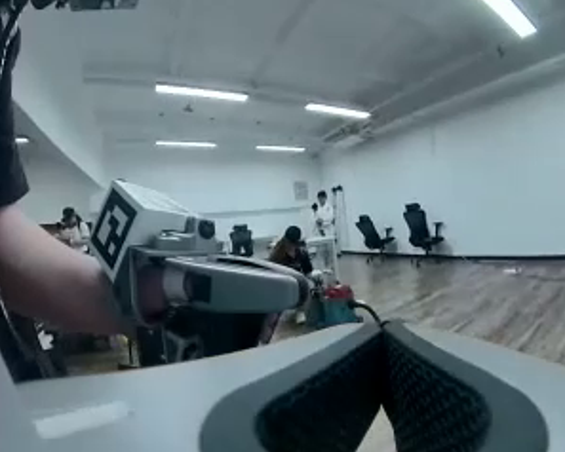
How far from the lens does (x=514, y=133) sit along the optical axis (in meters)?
3.066

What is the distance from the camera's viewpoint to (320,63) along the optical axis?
4.271 metres

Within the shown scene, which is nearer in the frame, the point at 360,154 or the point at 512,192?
the point at 512,192

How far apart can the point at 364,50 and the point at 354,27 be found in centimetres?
56.8

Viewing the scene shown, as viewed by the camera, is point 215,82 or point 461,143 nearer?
point 461,143

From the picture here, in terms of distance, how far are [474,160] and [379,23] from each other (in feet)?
8.446

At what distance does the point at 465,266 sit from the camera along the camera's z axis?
12.383 ft

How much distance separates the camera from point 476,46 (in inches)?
129.32

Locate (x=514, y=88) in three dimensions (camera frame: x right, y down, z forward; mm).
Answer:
(3213, -1994, 2940)

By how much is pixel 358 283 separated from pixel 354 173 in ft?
10.866

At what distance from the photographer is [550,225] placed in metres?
2.756

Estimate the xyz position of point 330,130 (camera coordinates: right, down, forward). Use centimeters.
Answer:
(105.0, -228.2, 664.2)

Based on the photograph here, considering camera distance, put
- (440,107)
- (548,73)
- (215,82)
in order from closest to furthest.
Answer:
1. (548,73)
2. (440,107)
3. (215,82)

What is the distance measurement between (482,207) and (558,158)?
1.418 metres

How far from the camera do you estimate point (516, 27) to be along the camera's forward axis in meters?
1.833

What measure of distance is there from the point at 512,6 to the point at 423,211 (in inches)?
148.02

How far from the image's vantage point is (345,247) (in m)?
7.142

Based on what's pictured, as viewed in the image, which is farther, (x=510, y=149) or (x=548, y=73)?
(x=510, y=149)

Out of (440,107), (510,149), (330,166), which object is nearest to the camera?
(510,149)

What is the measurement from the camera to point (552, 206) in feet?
8.870

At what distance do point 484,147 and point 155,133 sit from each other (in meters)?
6.225

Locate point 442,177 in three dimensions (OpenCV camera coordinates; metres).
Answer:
(2.694, -0.812, 4.385)

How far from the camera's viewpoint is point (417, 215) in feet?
15.897
